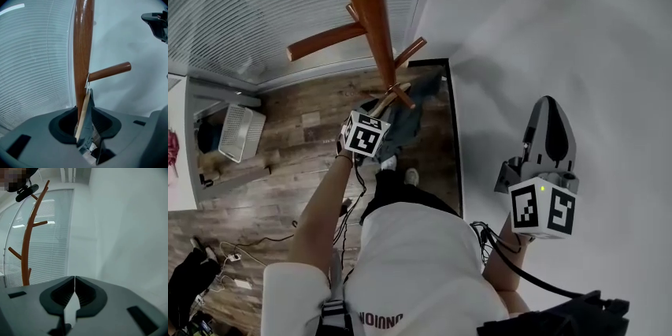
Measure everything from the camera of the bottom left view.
The rack near (28, 248) has a depth from the camera of 6.5 inches.
Pixel (48, 263) has a depth from the camera of 15.5 inches.
Pixel (91, 231) has a depth from the camera of 18.8 inches.
Pixel (54, 211) has a depth from the camera of 17.5 inches.
Pixel (88, 274) has a depth from the camera of 17.4 inches.
Pixel (99, 201) has a depth from the camera of 15.5 inches.
The distance from the camera to pixel (53, 260) exceeds that to pixel (122, 270) by 7.1 inches.
